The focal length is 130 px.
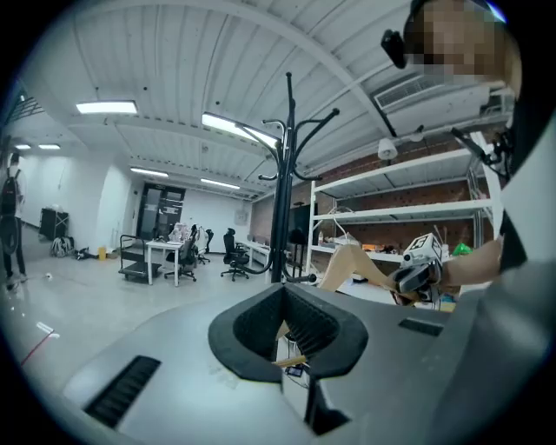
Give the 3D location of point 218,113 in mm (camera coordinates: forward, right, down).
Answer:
(1589, -957, -1670)

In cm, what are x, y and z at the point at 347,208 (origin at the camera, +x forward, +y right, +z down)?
(199.7, 110.3, -20.7)

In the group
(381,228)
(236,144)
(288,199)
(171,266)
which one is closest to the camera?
(288,199)

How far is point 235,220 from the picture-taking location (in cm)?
540.6

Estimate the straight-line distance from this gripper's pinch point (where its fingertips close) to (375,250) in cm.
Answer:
149.4

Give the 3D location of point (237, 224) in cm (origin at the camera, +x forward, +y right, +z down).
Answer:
(542.5, -181.2, 16.4)

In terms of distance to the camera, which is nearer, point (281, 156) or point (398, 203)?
point (281, 156)

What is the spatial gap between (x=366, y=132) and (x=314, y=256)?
241.0cm

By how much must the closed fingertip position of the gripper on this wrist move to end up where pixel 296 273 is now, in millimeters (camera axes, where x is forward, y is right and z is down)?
(2550, 341, 1063)

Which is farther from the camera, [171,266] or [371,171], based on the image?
[171,266]

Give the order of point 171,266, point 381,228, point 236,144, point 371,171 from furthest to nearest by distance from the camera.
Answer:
point 171,266 → point 236,144 → point 381,228 → point 371,171

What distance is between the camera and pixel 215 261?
4.049m

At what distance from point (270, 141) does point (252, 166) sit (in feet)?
5.658

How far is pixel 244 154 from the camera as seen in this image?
2785 millimetres

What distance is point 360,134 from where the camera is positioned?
174.0cm

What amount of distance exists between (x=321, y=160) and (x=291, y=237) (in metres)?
1.837

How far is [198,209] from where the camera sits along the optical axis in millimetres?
4677

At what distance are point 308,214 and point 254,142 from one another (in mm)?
1760

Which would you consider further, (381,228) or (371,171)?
(381,228)

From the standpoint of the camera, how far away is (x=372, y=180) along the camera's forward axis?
1.296m

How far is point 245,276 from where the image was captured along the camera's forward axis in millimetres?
3022

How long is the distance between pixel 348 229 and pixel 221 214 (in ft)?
15.566

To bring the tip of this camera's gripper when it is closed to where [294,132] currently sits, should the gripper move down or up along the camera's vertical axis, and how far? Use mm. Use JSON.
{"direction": "up", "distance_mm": 377}

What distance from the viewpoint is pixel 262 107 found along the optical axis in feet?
4.956

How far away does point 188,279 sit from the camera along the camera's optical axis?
2280 mm

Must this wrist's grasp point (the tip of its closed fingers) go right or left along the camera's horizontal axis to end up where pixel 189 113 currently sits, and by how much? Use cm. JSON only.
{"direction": "left", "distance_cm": 144.4}

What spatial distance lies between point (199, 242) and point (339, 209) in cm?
274.6
